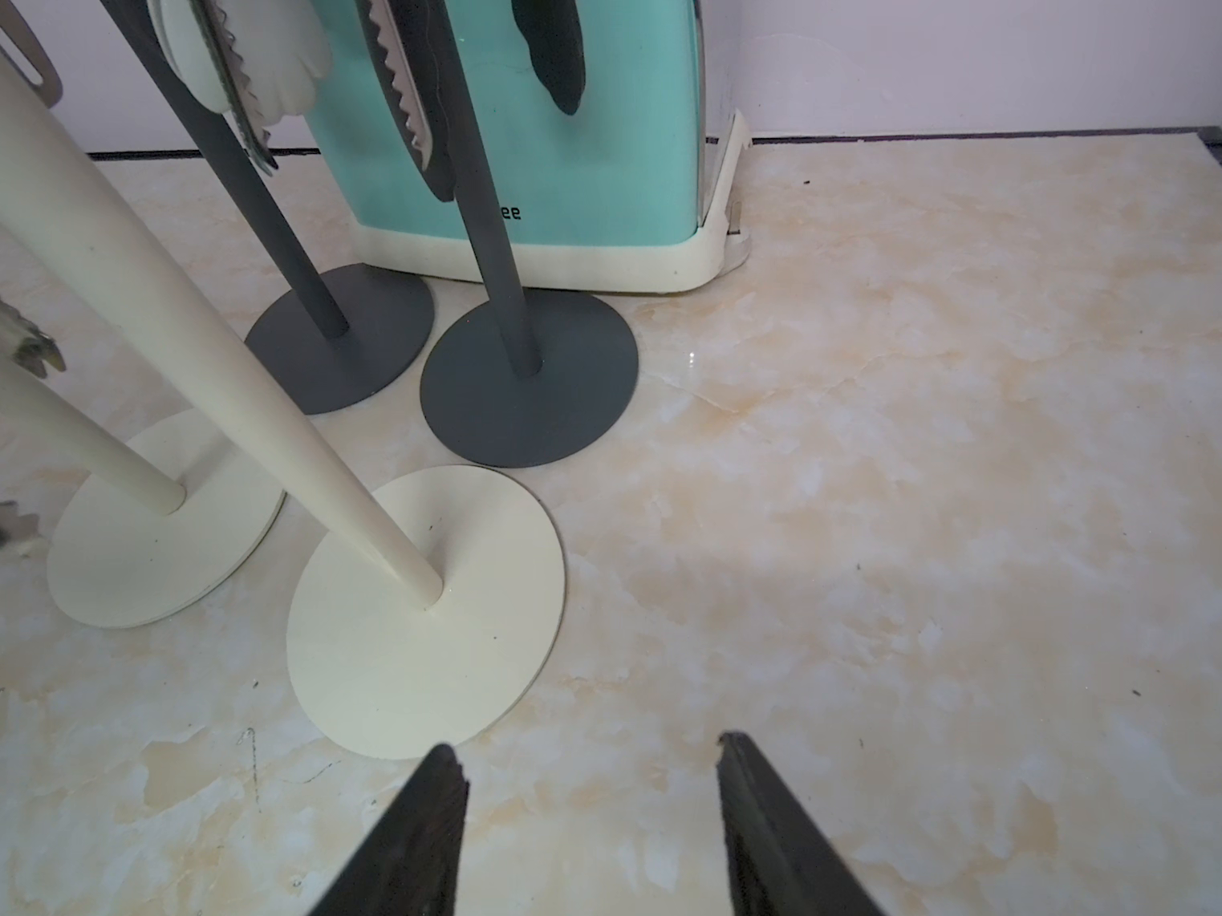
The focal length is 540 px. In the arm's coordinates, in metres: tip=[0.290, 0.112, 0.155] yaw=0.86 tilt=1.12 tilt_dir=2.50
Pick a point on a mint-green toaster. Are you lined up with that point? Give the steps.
Mint-green toaster: at (590, 125)
Where the gripper would land if it went straight down: (641, 844)
Offset right in the picture: about -0.006 m
Offset up in the picture: about 0.285 m
Picture right, in the arm's axes = (cos(yaw), sin(yaw)) = (cos(0.86), sin(0.86)) = (0.652, 0.758)
Picture up, in the arm's axes = (-sin(yaw), cos(yaw)) = (-0.758, 0.652)
Move = offset right * picture right + offset up * picture up = -0.006 * (0.652, 0.758) + 0.285 * (-0.758, 0.652) = (-0.220, 0.181) m
New position = tip + move = (0.290, 0.112) + (-0.220, 0.181) = (0.070, 0.293) m
Length of the move = sqrt((-0.220)^2 + 0.181^2) = 0.285 m
Lined up (within 0.02 m)? 0.285 >= 0.02, so no
